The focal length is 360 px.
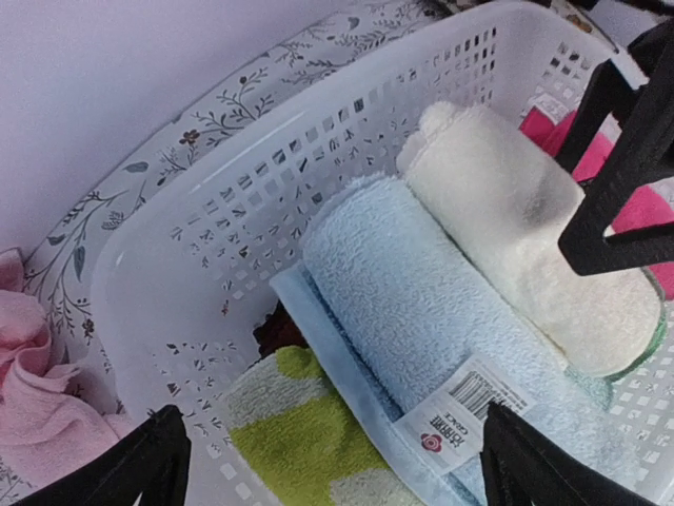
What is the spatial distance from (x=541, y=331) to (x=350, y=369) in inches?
3.15

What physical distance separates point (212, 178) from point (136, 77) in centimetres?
18.3

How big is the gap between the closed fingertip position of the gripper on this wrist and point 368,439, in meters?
0.035

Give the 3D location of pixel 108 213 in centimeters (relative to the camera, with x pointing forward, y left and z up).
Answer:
(27.6, 20.0, 3.1)

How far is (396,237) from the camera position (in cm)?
12.8

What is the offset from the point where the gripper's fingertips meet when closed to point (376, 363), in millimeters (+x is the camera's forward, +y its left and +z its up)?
(34, -15, 9)

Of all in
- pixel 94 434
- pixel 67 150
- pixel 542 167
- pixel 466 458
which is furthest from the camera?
pixel 67 150

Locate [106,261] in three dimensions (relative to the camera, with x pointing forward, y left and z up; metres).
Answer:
(0.143, 0.105, -0.006)

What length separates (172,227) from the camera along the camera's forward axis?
0.514ft

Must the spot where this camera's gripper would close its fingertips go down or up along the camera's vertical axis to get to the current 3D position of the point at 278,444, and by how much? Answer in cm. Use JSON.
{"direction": "down", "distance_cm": 2.1}

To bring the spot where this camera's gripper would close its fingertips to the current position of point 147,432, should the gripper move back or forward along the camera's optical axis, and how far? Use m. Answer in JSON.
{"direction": "back", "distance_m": 0.021}

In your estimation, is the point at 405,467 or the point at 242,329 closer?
the point at 405,467

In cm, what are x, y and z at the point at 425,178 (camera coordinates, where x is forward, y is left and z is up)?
(14.2, -3.8, 2.8)

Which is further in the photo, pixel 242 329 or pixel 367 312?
pixel 242 329

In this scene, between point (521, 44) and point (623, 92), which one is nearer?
point (623, 92)

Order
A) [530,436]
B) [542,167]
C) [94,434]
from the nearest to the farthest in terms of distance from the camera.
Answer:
[530,436], [542,167], [94,434]

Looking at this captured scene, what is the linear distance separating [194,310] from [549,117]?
252 mm

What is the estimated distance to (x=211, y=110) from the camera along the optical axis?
1.005 ft

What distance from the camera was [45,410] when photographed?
0.607 feet

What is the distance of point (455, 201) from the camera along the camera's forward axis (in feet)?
0.449

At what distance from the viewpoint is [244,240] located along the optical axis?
0.193 meters

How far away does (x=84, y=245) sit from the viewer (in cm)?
26.7

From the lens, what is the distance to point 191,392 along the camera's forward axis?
21.3cm

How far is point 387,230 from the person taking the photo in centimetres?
13.0

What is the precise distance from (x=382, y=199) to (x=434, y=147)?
0.031 m

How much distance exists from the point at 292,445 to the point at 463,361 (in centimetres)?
6.9

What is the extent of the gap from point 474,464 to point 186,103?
0.354 meters
